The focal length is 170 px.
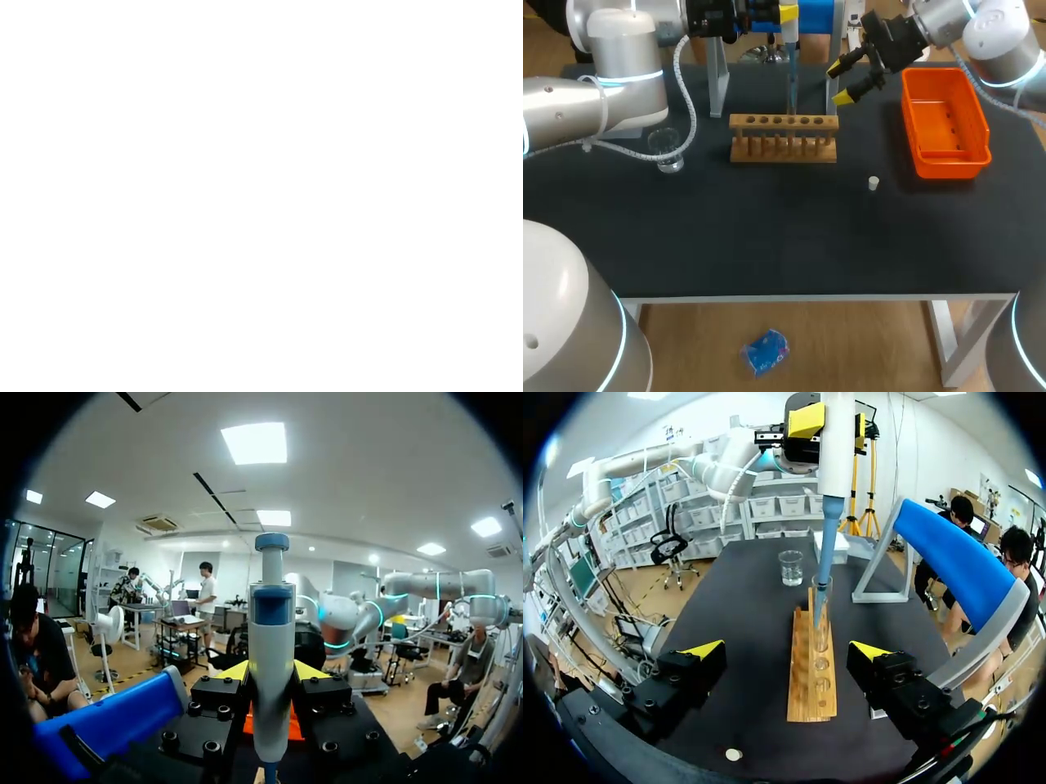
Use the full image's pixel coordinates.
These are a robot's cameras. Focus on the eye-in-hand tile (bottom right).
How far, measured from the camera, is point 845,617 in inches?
14.95

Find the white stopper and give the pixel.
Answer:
(734, 753)

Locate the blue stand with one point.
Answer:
(948,563)

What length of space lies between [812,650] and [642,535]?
3048mm

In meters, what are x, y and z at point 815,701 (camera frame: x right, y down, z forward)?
(0.033, 0.145, 0.170)

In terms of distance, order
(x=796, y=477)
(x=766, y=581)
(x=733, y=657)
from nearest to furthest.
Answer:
1. (x=733, y=657)
2. (x=766, y=581)
3. (x=796, y=477)

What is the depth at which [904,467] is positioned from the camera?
5.359 feet

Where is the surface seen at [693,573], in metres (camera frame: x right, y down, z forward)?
(-1.245, -0.126, 2.037)

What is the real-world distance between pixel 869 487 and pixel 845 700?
243.3 cm

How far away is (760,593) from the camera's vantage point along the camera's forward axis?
474mm

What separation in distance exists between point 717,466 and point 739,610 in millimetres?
350

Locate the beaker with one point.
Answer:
(791, 567)

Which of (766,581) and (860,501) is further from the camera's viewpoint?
(860,501)

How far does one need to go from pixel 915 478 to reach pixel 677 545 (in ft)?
11.063

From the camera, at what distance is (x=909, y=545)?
30.3 centimetres

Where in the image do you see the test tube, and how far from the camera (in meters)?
(818, 614), 0.187 meters

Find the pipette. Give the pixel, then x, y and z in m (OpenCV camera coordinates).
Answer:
(837, 449), at (0.034, -0.090, 0.087)

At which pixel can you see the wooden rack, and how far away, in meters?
(813, 674), 0.202 meters

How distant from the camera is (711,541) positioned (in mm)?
1978

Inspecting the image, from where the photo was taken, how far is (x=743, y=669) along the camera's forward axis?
11.58 inches

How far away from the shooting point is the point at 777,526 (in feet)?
6.899

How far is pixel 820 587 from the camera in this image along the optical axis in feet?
0.535

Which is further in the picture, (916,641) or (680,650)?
(680,650)
